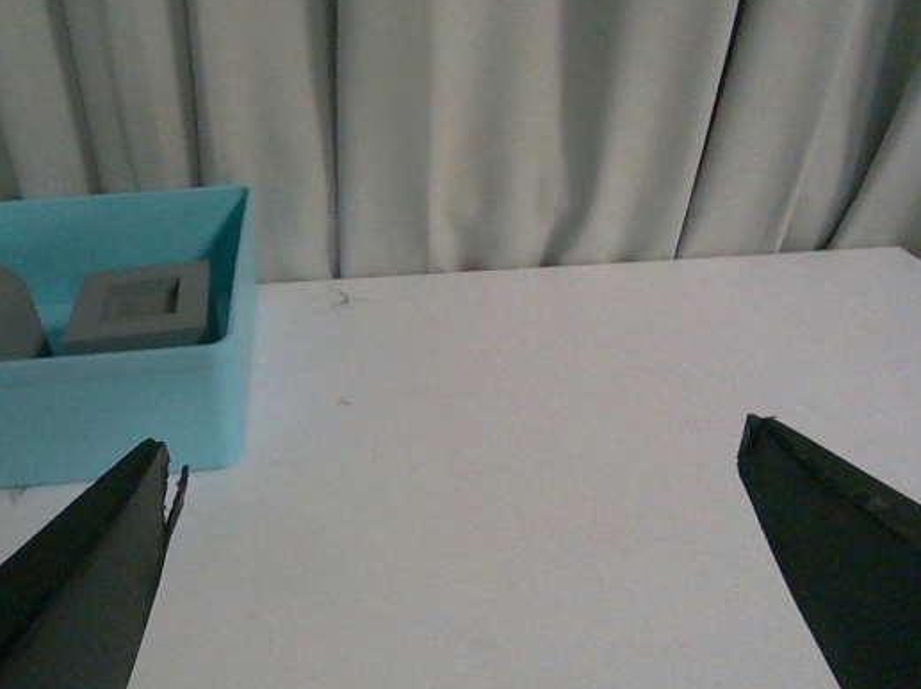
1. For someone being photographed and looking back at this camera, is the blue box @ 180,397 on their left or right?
right
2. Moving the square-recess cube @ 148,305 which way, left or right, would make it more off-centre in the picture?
left
